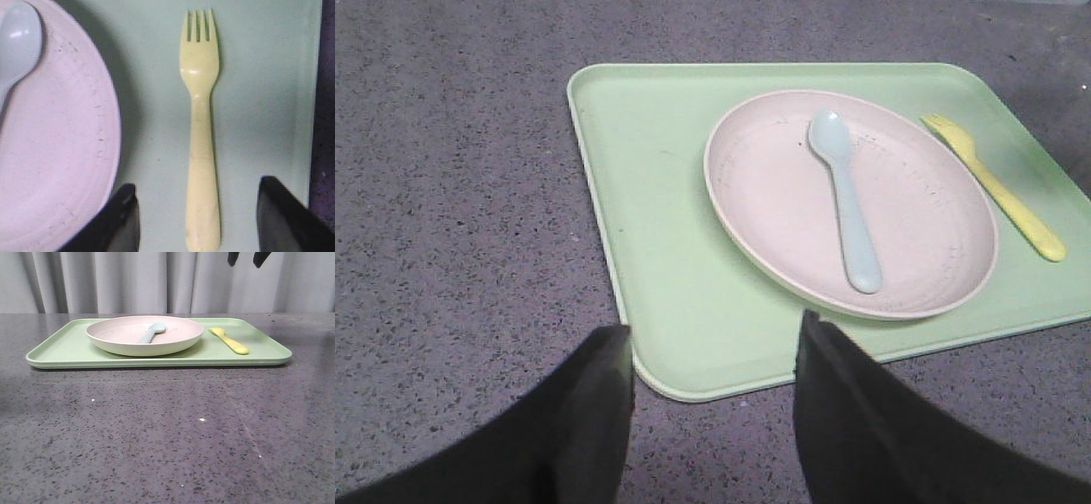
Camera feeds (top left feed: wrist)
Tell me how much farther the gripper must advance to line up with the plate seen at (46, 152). 13.5 centimeters
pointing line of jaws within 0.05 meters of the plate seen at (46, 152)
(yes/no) No
